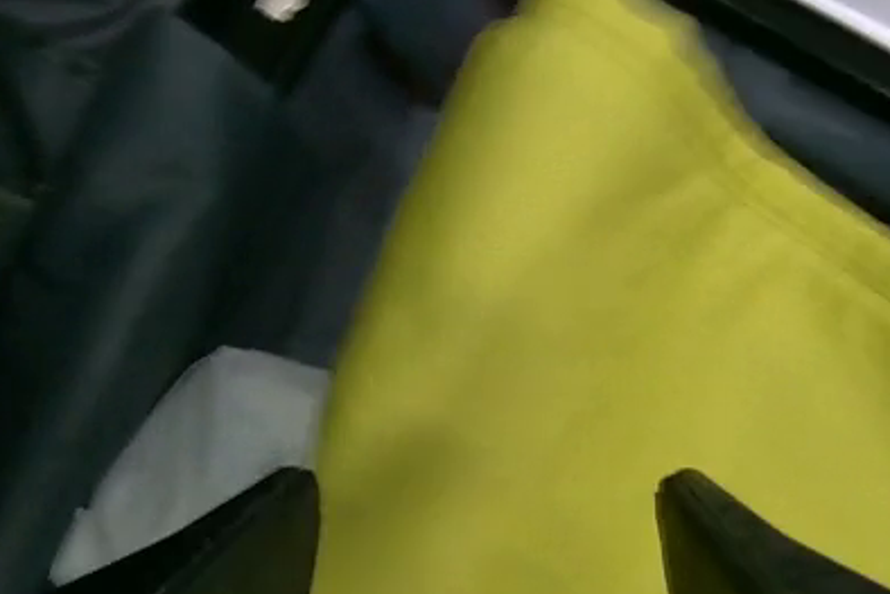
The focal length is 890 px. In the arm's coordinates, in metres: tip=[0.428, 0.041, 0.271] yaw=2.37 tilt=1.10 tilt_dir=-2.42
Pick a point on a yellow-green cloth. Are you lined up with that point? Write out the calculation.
Yellow-green cloth: at (620, 297)
Where the gripper would land, going straight down: (438, 525)
Error right in the image ≈ 0.063 m
Error up in the image ≈ 0.079 m
Image right, in the arm's axes = (cos(yaw), sin(yaw)) = (cos(2.37), sin(2.37)) = (-0.717, 0.697)
Image up, in the arm's axes = (-sin(yaw), cos(yaw)) = (-0.697, -0.717)
Move = error right × image right + error up × image up = 0.063 × (-0.717, 0.697) + 0.079 × (-0.697, -0.717) = (-0.100, -0.013) m
Goal = tip + move = (0.428, 0.041) + (-0.100, -0.013) = (0.328, 0.028) m
Distance to move = √((-0.100)² + (-0.013)²) = 0.101 m
Lined up (within 0.02 m)? 0.101 ≥ 0.02, so no
